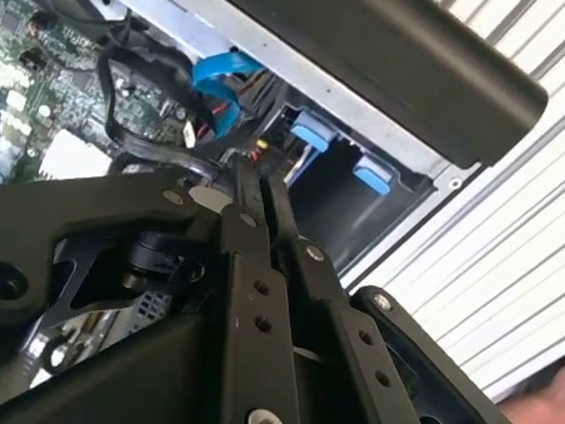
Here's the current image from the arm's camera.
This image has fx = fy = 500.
What is the distance between the camera and the spot at pixel (239, 390) in millimeters?

71

Estimate depth: the spot at pixel (155, 123). (Unit: millimeters)

356

Report the point-to-point distance between the spot at pixel (248, 367) and the spot at pixel (239, 390). (Unit: millimeters)

5

What is the range offset of the spot at pixel (428, 31) behind the spot at pixel (8, 210) in millimeters?

93

Give the depth of the spot at pixel (214, 302) relative to the camera. (Unit: millimeters)

94

At what distance from the camera does the spot at pixel (423, 64) appear in millimeters?

177

For this image, determine the depth of the spot at pixel (248, 367). (Unit: millimeters)

76

